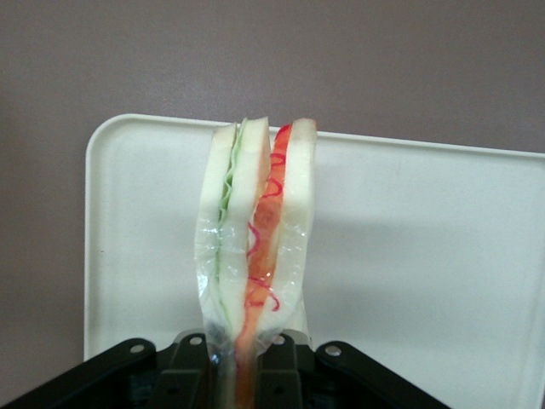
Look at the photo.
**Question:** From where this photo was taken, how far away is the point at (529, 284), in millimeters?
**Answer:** It's 278 mm away.

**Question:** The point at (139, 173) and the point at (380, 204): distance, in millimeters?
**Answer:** I get 188 mm.

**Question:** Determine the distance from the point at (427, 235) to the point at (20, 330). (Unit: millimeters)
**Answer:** It's about 337 mm.

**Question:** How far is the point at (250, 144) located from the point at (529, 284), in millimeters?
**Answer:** About 280 mm, straight-line.

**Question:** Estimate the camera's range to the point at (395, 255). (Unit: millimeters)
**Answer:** The point at (395, 255) sits about 268 mm away.

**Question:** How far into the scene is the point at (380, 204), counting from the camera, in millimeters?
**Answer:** Around 262 mm.

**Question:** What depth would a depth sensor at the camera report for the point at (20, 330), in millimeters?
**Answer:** About 264 mm from the camera.

